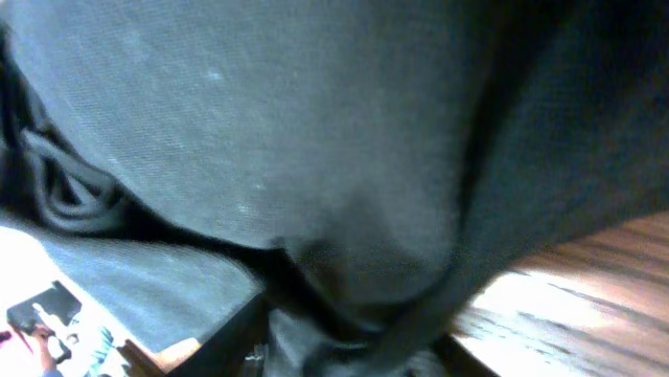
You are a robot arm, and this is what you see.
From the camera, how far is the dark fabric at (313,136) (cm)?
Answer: It's 6.4 cm away.
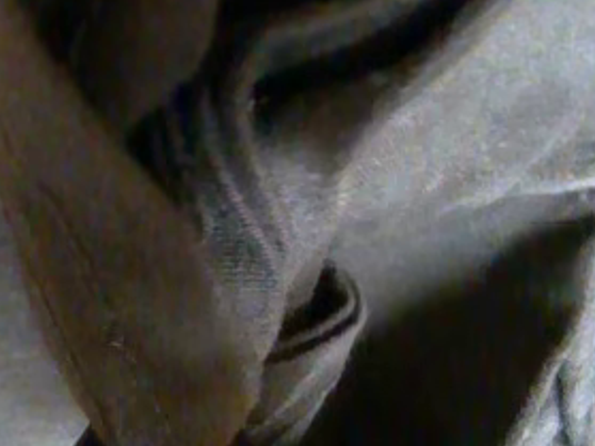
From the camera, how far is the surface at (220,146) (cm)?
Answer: It's 13.4 cm away.
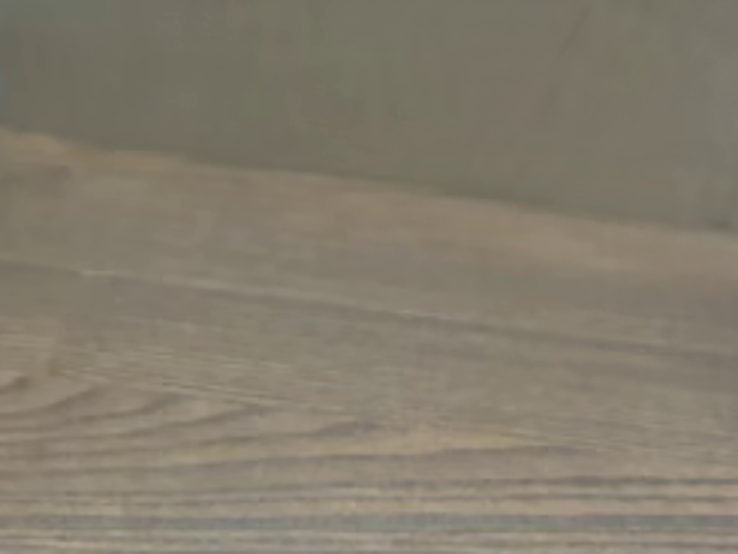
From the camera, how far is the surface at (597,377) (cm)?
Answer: It's 49.3 cm away.
